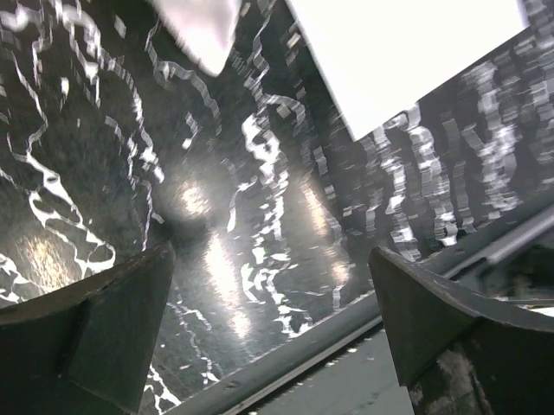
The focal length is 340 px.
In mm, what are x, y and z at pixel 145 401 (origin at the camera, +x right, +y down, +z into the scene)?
(-104, 150, 262)

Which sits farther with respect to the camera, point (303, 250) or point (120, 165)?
point (303, 250)

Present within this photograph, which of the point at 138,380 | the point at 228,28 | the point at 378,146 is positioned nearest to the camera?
the point at 138,380

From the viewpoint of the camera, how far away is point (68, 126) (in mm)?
235

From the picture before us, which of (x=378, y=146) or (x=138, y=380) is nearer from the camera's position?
(x=138, y=380)

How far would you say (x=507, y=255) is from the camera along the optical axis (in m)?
0.430

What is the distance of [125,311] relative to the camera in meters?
0.101

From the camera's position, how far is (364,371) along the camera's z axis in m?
0.345

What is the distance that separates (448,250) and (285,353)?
0.745 feet

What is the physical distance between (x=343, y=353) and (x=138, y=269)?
28.1 cm

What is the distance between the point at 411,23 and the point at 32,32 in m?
0.344

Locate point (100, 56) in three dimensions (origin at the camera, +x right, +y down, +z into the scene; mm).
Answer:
(-128, -111, 241)

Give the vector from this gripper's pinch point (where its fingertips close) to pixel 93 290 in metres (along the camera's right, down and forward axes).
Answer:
(-0.047, 0.002, -0.060)

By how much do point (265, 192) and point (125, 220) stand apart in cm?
11.5

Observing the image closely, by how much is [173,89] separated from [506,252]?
44.0 cm

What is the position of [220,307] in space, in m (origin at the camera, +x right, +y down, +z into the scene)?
(-0.049, 0.082, 0.284)

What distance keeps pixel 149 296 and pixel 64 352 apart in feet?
0.157

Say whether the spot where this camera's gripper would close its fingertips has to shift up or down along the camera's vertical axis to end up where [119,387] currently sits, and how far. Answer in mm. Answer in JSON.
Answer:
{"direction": "down", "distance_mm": 32}

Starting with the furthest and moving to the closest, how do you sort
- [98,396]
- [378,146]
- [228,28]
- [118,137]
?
[378,146] > [228,28] > [118,137] > [98,396]

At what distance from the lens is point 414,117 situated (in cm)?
36.2

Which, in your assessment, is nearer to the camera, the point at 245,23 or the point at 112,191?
the point at 112,191

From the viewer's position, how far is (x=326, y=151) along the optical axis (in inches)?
12.56

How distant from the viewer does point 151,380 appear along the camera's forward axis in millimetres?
264

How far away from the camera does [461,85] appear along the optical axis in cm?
39.1

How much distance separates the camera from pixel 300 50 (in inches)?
11.97

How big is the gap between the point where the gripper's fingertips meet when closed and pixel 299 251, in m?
0.165

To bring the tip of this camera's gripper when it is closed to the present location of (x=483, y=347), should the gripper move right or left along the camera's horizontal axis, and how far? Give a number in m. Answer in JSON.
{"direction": "right", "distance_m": 0.045}
